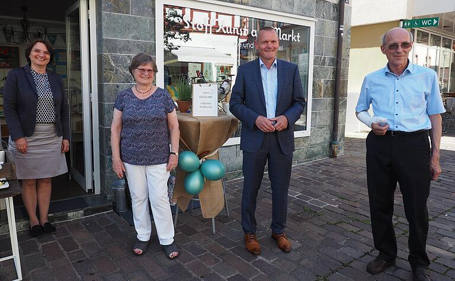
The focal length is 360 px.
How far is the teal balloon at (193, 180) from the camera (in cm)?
354.7
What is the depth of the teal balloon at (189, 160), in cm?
346.9
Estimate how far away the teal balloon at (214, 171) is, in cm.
358.4
